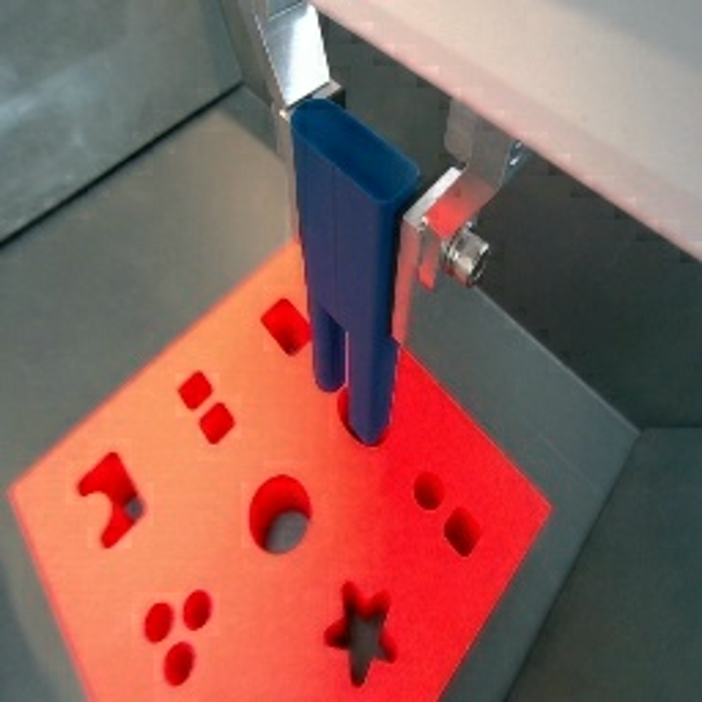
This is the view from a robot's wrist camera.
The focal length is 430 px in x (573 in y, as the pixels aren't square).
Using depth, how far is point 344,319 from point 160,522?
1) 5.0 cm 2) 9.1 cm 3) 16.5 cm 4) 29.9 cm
3)
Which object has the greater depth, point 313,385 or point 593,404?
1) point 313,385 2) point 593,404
2)
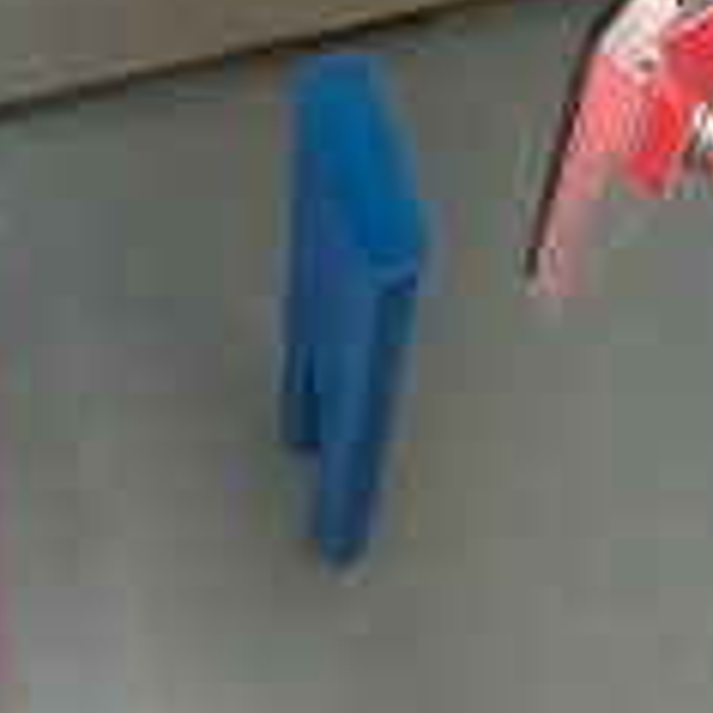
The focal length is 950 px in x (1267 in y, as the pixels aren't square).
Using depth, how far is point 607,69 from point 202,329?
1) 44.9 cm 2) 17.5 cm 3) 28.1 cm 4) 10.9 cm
2)
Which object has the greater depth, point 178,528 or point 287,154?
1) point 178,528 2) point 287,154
2)
